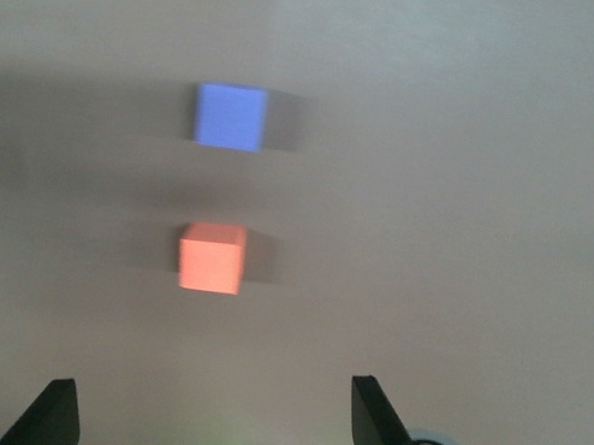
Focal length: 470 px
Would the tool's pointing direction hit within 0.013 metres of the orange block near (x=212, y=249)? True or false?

false

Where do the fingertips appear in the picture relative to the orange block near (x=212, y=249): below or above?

In the picture, the fingertips are below the orange block near (x=212, y=249).

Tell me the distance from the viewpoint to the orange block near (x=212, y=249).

I'd say 0.512 metres.

